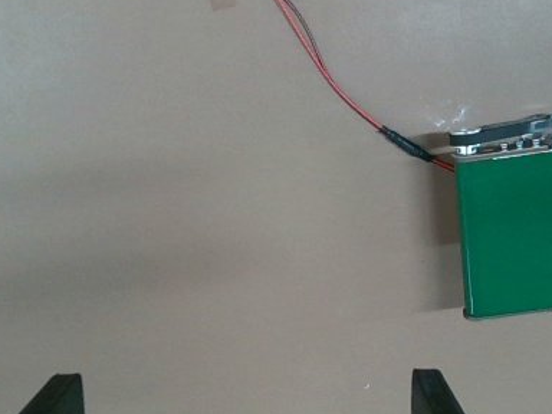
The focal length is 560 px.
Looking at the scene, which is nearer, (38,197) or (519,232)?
(519,232)

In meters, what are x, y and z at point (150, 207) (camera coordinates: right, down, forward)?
(-0.127, 0.000, 0.567)

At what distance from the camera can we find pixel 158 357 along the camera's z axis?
60.9cm

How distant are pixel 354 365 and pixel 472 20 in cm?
37.6

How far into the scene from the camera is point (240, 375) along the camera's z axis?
0.615 metres

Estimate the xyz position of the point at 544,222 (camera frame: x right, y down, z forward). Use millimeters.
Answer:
(243, 13, 499)

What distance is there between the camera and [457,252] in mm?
578

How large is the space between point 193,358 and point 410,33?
0.403m

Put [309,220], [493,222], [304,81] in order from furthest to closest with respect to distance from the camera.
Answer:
[309,220]
[304,81]
[493,222]

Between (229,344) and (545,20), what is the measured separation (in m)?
0.456

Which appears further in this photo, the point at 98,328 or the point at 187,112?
the point at 98,328

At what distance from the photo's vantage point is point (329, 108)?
0.541m

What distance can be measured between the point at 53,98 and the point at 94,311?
0.734ft

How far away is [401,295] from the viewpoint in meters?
0.591

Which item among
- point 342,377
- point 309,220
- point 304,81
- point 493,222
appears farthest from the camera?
point 342,377

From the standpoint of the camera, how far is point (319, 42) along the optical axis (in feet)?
1.721

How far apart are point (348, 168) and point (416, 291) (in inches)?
5.94

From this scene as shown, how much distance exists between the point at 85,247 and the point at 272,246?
0.192 meters

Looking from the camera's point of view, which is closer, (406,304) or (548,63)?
(548,63)

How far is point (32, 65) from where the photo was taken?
0.531m

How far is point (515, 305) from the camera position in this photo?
0.517 metres

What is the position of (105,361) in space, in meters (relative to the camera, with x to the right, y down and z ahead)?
(-0.183, 0.165, 0.611)

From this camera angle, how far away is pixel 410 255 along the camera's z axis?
0.579 meters
